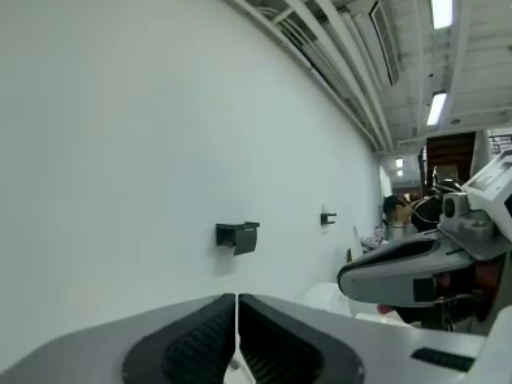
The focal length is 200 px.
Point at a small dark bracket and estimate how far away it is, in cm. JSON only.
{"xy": [235, 234], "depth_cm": 77.5}
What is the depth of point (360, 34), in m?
1.234
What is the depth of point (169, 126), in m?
0.715
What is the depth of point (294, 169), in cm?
131.5
